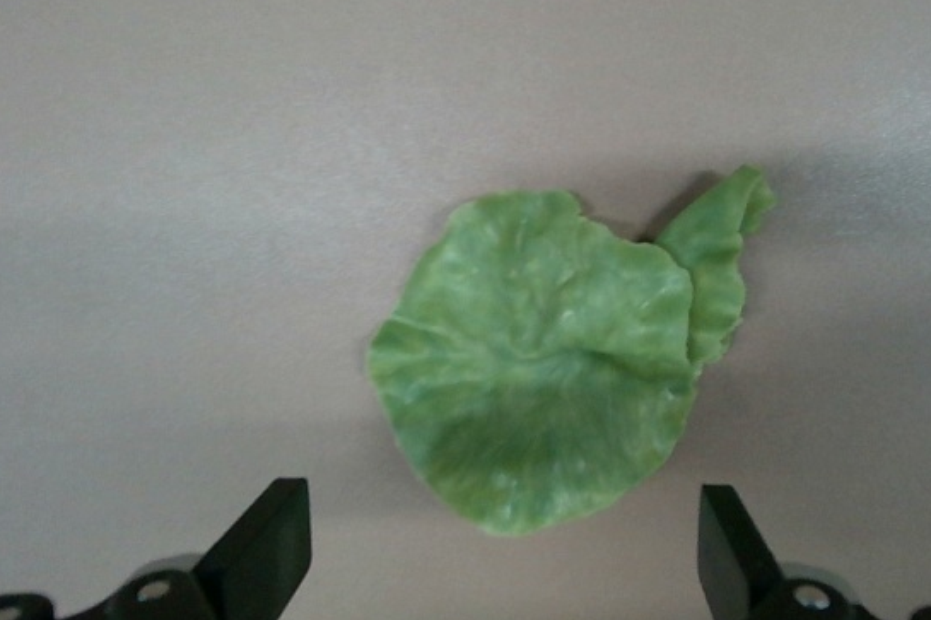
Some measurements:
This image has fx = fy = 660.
Please tell me if, in the camera image, the end effector must shift up or down to be aimed at the wrinkly green lettuce at (544,347). Head up to aim at the wrinkly green lettuce at (544,347).
fingertips to the wrinkly green lettuce at (544,347), forward component along the gripper's axis only? Round it. Roughly 6 cm ahead of the tips.
How far left/right must the TCP travel to sit in line with the wrinkly green lettuce at (544,347)? Round it. For the wrinkly green lettuce at (544,347): 1 cm to the right.
